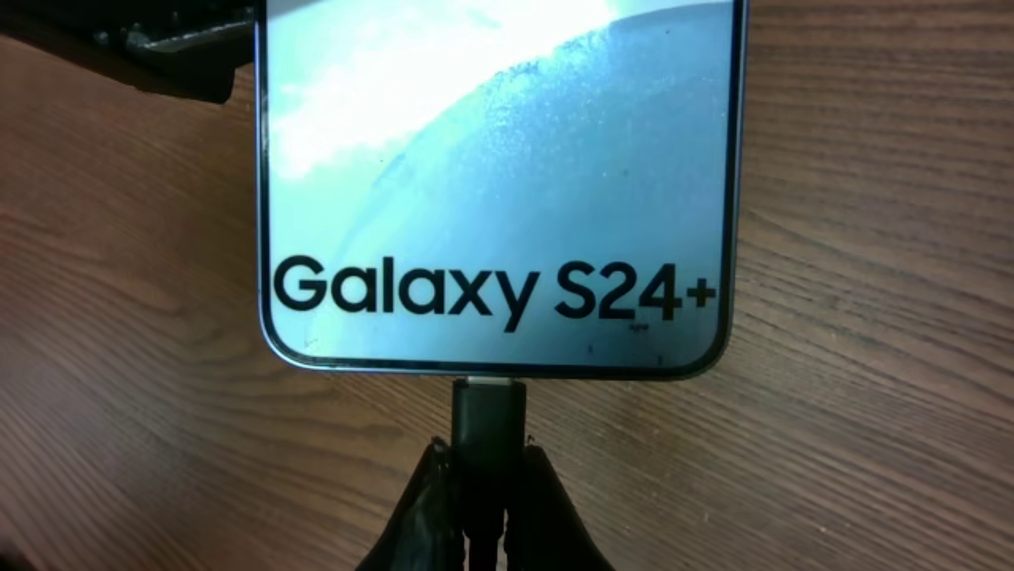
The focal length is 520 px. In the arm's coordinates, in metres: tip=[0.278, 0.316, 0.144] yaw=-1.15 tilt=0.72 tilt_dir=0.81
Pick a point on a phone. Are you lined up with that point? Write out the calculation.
Phone: at (498, 135)
Going straight down, the gripper lands at: (501, 472)
Gap right in the picture ≈ 0.010 m
Gap up in the picture ≈ 0.049 m
Picture right, in the arm's axes = (cos(yaw), sin(yaw)) = (cos(-1.15), sin(-1.15)) = (0.408, -0.913)
Picture up, in the arm's axes = (-sin(yaw), cos(yaw)) = (0.913, 0.408)
Move = gap right · picture right + gap up · picture up = 0.010 · (0.408, -0.913) + 0.049 · (0.913, 0.408) = (0.049, 0.011) m
New position = tip + move = (0.278, 0.316) + (0.049, 0.011) = (0.327, 0.327) m
Distance to move = √(0.049² + 0.011²) = 0.050 m
Lined up (within 0.02 m)? 0.050 ≥ 0.02, so no
